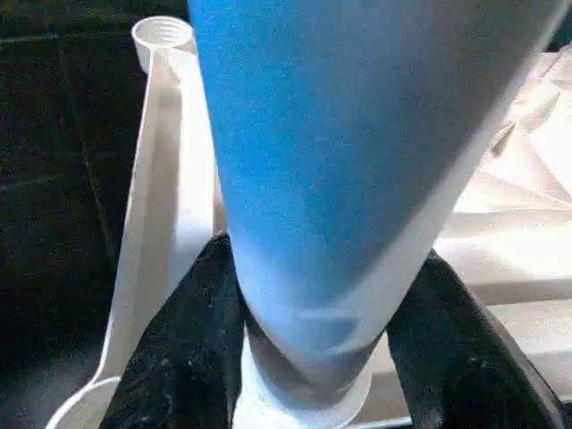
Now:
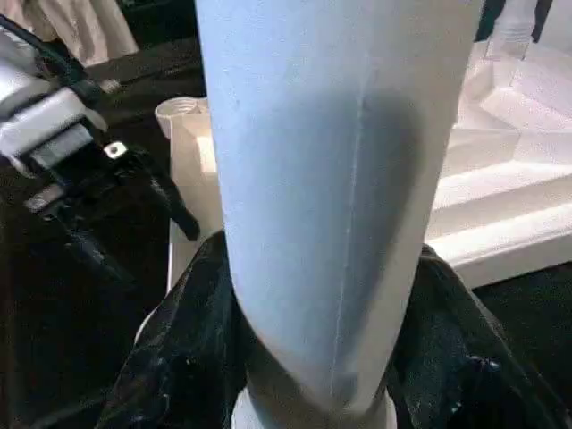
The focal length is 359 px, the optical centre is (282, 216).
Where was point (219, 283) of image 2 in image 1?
on the gripper
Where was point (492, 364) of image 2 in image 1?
on the gripper
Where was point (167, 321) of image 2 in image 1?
on the gripper
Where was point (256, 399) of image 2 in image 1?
on the gripper
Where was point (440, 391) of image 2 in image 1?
on the gripper
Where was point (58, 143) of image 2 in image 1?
out of view
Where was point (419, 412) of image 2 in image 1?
on the gripper
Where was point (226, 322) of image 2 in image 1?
on the gripper
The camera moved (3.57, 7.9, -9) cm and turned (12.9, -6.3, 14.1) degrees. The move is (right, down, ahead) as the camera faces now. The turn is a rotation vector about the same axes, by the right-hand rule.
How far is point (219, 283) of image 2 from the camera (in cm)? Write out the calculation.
Same point in image 1: it moves with the camera, so can't triangulate
Depth by eye ~ 7.0 cm
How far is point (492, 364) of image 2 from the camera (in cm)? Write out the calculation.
Same point in image 1: it moves with the camera, so can't triangulate
Depth by eye ~ 5.4 cm
